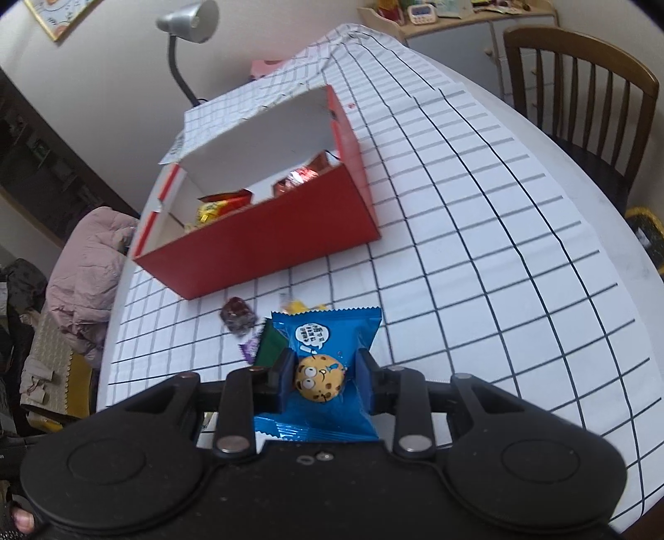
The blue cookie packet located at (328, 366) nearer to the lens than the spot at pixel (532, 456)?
no

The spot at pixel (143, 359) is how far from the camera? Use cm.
39.3 centimeters

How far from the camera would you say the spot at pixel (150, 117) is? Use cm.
93.8 centimeters

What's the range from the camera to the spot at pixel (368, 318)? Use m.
0.153 meters

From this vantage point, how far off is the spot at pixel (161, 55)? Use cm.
75.6 centimeters

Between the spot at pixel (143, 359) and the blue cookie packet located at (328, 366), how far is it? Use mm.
382 millimeters

